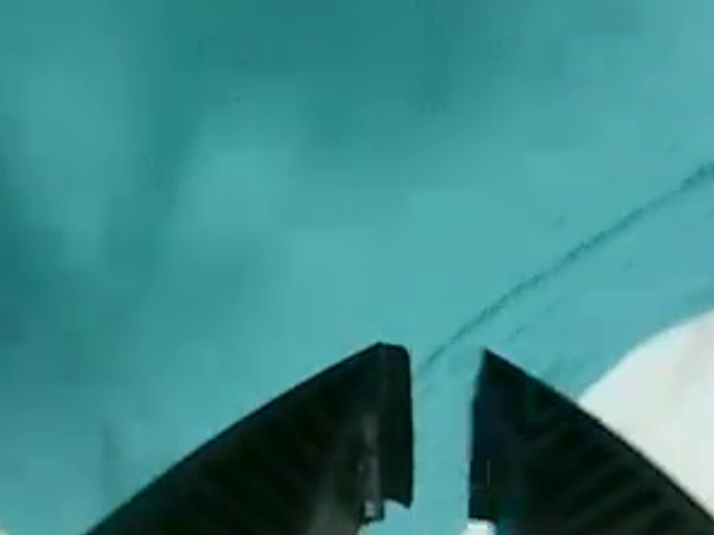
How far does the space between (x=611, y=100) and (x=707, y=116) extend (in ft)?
0.056

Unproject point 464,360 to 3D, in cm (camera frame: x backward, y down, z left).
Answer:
(-19.4, 1.7, -1.9)

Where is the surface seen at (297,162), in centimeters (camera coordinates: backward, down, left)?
(-18.4, -1.8, 1.0)

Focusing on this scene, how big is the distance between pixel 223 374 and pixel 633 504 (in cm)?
10.7

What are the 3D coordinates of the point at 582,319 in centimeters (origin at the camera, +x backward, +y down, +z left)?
(-19.1, 0.9, -4.0)

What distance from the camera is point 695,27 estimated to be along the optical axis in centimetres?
17.6

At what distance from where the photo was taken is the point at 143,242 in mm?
189

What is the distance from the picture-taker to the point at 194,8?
178 millimetres

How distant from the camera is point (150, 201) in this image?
0.612 feet

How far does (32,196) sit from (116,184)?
14 millimetres

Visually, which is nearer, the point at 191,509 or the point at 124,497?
the point at 191,509

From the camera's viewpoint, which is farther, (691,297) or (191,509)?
(691,297)

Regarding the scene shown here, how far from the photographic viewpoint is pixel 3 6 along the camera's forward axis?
0.179 metres

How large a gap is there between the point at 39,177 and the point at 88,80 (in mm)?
18

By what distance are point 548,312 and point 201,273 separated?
0.061 metres

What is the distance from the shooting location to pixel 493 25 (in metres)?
0.177

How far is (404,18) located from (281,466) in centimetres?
9.2

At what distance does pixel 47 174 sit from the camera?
7.32 inches

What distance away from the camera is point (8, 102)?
183mm

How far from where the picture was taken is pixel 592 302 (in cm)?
19.0
